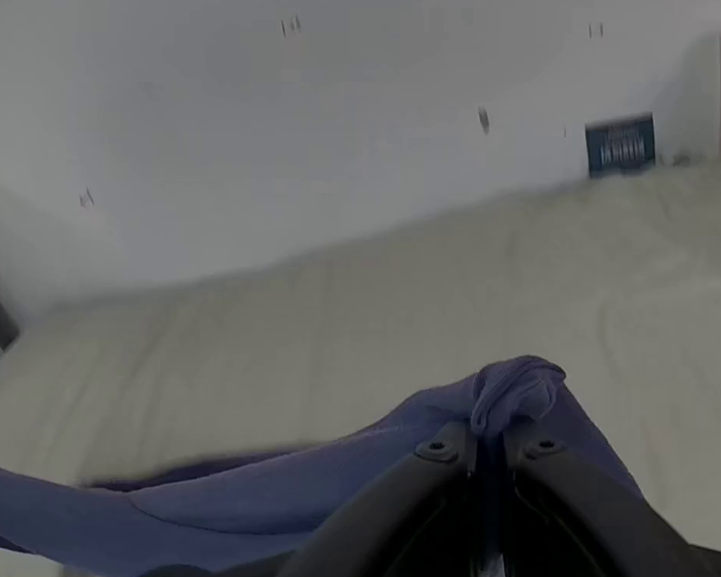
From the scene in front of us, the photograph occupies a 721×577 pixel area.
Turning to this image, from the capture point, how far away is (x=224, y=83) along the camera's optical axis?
81.2cm

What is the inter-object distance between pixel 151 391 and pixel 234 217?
426 mm

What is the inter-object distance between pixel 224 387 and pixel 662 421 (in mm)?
577

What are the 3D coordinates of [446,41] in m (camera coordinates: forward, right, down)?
(0.738, 0.141, -0.470)

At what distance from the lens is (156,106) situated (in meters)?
0.84

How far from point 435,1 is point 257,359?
699 millimetres

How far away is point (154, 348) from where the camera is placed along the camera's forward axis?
819mm

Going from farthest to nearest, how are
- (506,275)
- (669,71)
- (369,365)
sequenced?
(669,71) > (506,275) > (369,365)

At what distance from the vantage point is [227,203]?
3.116 feet

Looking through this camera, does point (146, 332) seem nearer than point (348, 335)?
No

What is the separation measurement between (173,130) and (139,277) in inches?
15.55

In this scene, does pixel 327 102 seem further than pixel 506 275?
Yes

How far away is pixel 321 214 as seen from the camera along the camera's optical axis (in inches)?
37.45

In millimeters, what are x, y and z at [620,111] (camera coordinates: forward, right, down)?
(770, 546, -383)

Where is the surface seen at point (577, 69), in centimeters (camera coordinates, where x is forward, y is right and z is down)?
(73.5, 42.4, -44.8)

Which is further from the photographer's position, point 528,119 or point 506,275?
point 528,119

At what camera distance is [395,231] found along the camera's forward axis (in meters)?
0.90

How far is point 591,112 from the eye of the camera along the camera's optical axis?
2.560 ft

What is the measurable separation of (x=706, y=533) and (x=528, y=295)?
395 mm

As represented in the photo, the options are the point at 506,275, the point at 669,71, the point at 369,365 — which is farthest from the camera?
the point at 669,71

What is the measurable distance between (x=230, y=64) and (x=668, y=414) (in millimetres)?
917

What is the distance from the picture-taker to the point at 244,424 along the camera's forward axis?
0.57m

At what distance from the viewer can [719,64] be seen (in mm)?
665
